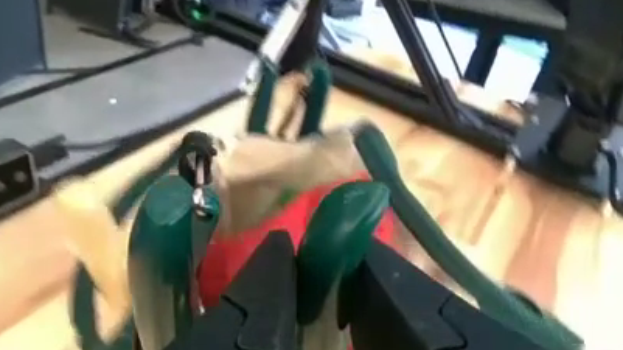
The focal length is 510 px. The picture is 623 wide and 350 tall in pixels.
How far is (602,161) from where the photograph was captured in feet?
1.960

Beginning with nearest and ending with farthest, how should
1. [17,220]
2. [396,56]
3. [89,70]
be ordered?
[17,220]
[396,56]
[89,70]

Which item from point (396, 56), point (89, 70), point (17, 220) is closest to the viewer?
point (17, 220)

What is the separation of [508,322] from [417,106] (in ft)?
1.525

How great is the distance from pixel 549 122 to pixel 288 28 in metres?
0.358

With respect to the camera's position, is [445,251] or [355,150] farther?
[355,150]

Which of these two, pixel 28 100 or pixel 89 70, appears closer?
pixel 28 100

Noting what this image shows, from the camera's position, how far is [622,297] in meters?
0.458

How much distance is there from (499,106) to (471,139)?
131 millimetres

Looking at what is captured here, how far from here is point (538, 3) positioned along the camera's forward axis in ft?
3.210

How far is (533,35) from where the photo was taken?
950 millimetres

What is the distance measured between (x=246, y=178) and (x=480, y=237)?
27.6cm

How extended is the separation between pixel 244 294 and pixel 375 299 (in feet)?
0.066

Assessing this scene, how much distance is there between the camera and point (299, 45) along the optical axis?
0.681 metres

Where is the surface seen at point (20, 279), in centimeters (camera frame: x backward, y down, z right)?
(-34.7, 7.5, -20.8)

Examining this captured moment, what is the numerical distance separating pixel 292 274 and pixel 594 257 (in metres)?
0.496

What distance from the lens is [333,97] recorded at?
0.667 m

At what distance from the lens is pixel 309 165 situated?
29.9 cm

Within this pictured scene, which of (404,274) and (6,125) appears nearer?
(404,274)

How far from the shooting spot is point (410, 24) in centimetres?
60.8

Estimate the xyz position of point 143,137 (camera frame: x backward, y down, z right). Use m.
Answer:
(-0.513, -0.039, -0.175)

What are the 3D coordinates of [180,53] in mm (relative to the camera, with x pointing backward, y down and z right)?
(-2640, -649, -700)

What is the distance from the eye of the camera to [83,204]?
0.173 meters
